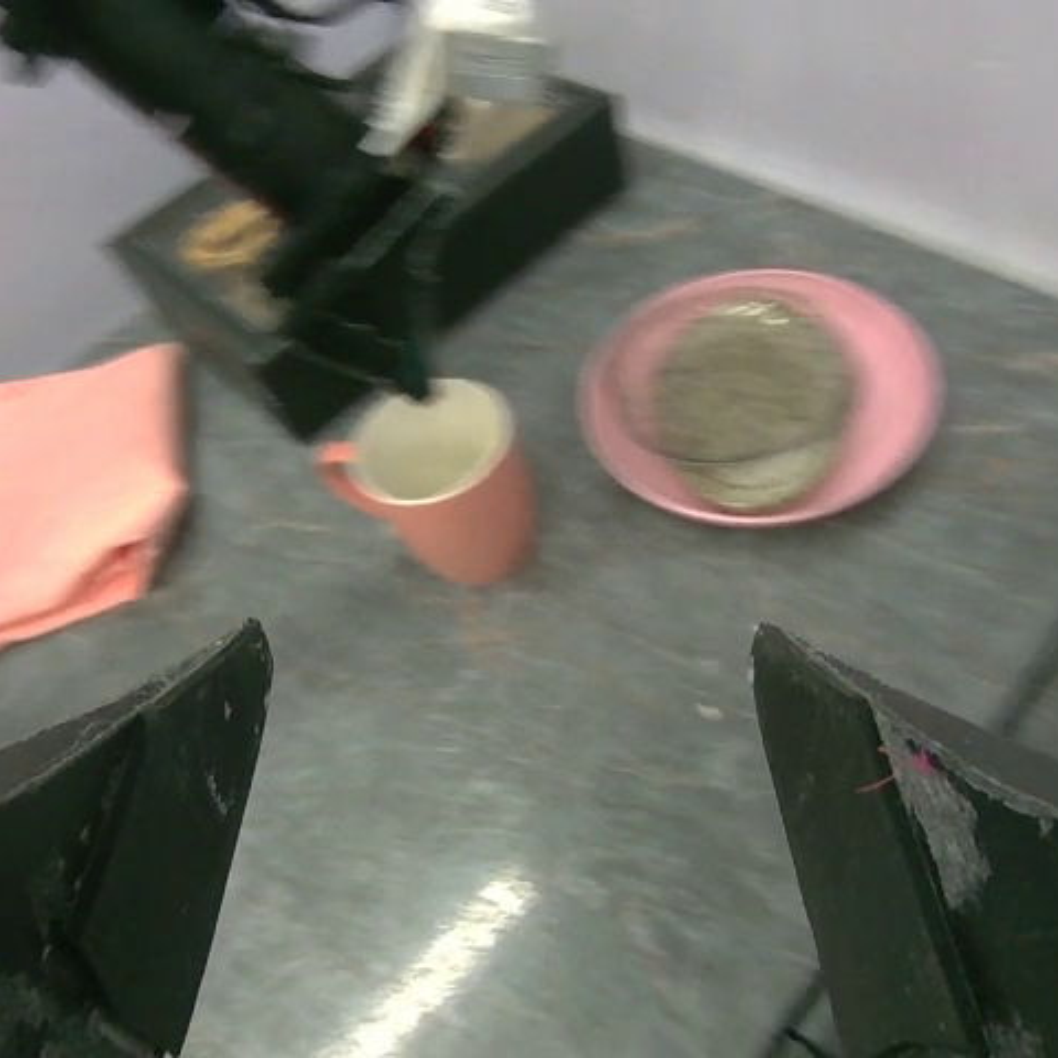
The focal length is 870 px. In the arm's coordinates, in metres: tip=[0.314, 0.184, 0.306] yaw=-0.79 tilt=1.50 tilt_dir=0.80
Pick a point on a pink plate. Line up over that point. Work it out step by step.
Pink plate: pixel (893, 362)
Where the gripper would land: (640, 958)
Offset right in the picture ≈ 0.177 m
Offset up in the picture ≈ 0.305 m
Picture right, in the arm's axes = (cos(yaw), sin(yaw)) = (cos(-0.79), sin(-0.79)) = (0.704, -0.710)
Picture up, in the arm's axes = (-sin(yaw), cos(yaw)) = (0.710, 0.704)
Move = offset right * picture right + offset up * picture up = 0.177 * (0.704, -0.710) + 0.305 * (0.710, 0.704) = (0.341, 0.089) m
Target = tip + move = (0.314, 0.184) + (0.341, 0.089) = (0.655, 0.273) m
Length of the move = sqrt(0.341^2 + 0.089^2) = 0.352 m
Already lined up (within 0.02 m)? 0.352 >= 0.02, so no
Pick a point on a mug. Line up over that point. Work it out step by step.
Mug: pixel (439, 468)
Where the gripper would land: (640, 958)
Offset right in the picture ≈ -0.090 m
Offset up in the picture ≈ 0.254 m
Picture right, in the arm's axes = (cos(yaw), sin(yaw)) = (cos(-0.79), sin(-0.79)) = (0.704, -0.710)
Picture up, in the arm's axes = (-sin(yaw), cos(yaw)) = (0.710, 0.704)
Move = offset right * picture right + offset up * picture up = -0.090 * (0.704, -0.710) + 0.254 * (0.710, 0.704) = (0.117, 0.243) m
Target = tip + move = (0.314, 0.184) + (0.117, 0.243) = (0.431, 0.427) m
Length of the move = sqrt(0.117^2 + 0.243^2) = 0.270 m
Already lined up (within 0.02 m)? 0.270 >= 0.02, so no
